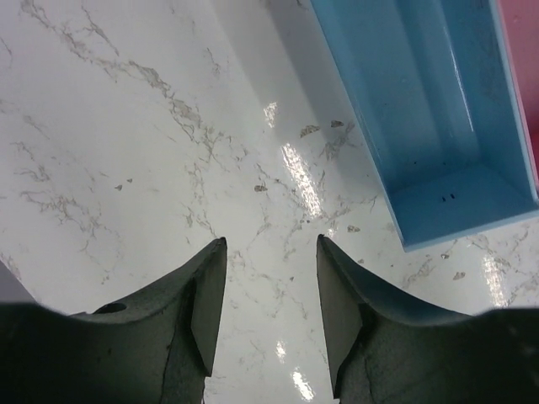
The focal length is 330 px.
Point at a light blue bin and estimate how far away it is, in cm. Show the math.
Position in the image: (422, 63)
Edge pixels: (360, 125), (512, 82)
Size in pixels = √((512 - 360)² + (125 - 82)²) = 158 px
True size ≈ 9.8 cm
Depth = focal length × true size / size in pixels = 330 × 9.8 / 158 = 20.5 cm
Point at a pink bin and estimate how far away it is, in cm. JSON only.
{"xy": [525, 80], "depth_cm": 21.6}
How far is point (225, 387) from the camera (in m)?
0.384
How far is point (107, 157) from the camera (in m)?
0.278
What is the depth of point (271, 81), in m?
0.238
